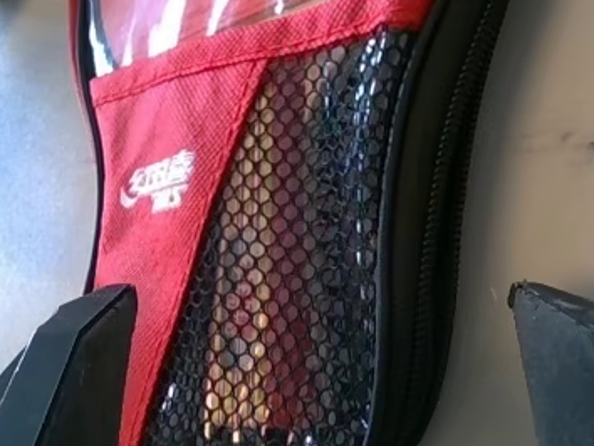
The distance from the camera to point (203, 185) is 17.4 centimetres.
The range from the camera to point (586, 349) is 9.5 centimetres.
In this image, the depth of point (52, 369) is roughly 8.9 centimetres.
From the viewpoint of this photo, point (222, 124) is 17.5 centimetres away.
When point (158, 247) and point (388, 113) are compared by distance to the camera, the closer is point (388, 113).
